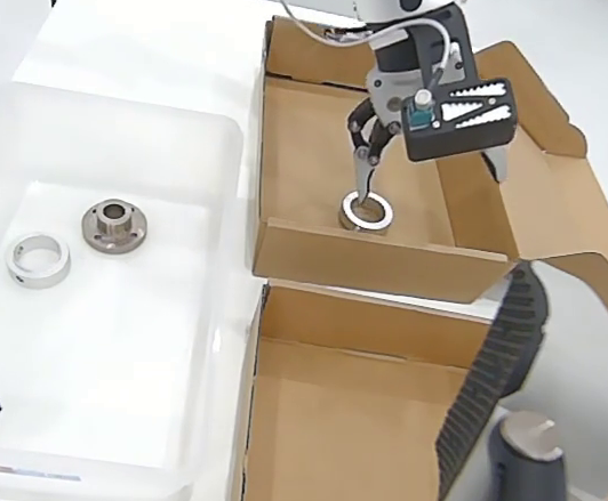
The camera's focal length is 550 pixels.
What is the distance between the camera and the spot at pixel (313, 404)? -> Around 41.3 cm.
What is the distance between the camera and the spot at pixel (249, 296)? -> Around 46.4 cm.
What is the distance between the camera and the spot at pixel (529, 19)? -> Around 266.8 cm.
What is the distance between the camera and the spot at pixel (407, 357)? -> Around 45.8 cm.
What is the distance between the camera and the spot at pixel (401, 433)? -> Around 41.7 cm.
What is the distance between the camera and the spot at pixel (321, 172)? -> Around 58.3 cm.
